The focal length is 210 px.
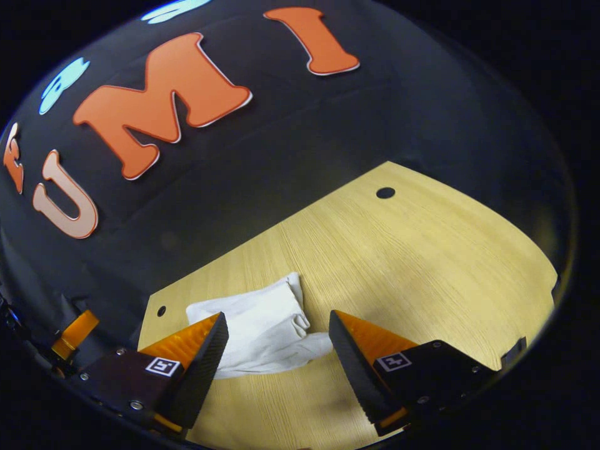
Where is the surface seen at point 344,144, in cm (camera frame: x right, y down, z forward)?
(14.1, -27.3, 55.2)

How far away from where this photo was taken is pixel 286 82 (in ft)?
1.232

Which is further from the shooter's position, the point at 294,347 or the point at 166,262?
the point at 166,262

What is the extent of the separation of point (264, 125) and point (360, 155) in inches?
13.10

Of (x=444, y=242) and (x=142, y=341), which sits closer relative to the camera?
(x=444, y=242)

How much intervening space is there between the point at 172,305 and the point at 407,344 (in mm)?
672

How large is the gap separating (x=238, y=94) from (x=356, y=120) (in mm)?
353

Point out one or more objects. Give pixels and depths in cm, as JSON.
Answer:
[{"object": "table", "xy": [402, 250], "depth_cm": 36.1}, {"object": "trousers", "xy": [262, 325], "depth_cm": 28.5}]

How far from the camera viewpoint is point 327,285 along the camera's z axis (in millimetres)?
372

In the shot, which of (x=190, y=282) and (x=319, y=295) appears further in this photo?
(x=190, y=282)

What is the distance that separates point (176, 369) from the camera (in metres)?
0.052

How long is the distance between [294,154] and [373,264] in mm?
367

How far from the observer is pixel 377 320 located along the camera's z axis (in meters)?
0.271

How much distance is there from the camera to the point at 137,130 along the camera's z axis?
278 millimetres

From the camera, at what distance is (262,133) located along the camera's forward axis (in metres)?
0.439

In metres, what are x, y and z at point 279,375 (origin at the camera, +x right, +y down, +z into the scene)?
(-0.022, 0.282, 0.243)

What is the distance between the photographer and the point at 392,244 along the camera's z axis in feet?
1.261

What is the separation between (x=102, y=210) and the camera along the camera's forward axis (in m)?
0.333
